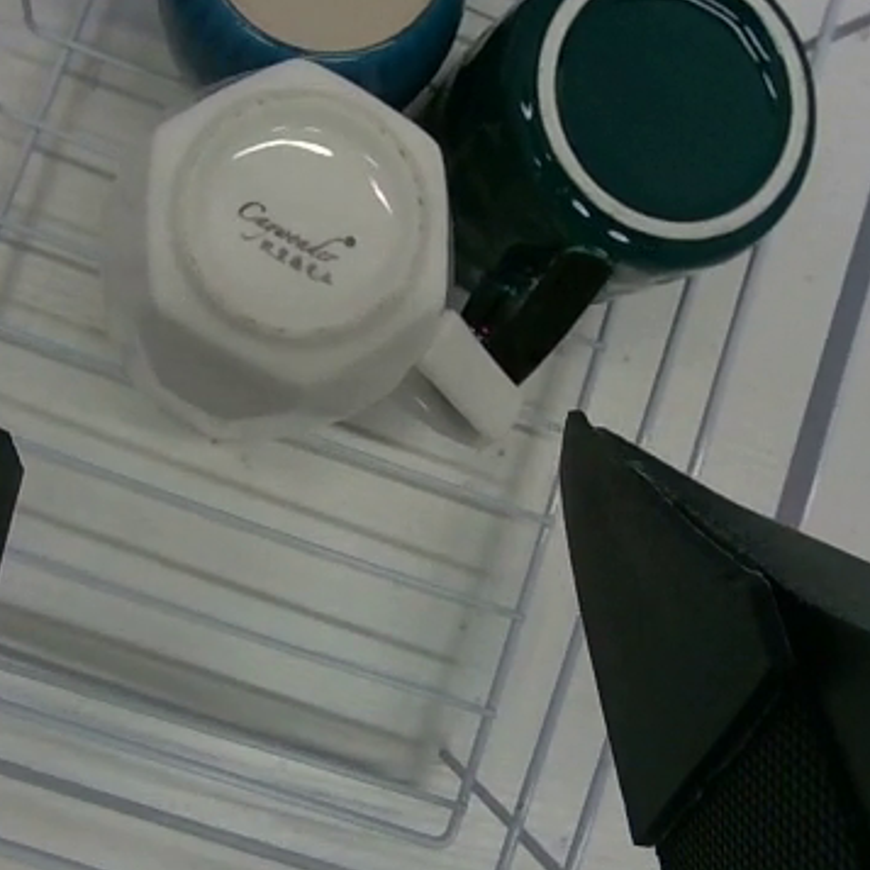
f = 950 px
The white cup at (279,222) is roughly 6.7cm across.
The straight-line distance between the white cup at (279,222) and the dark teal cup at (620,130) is 9.1cm.
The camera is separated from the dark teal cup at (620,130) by 21.8cm.
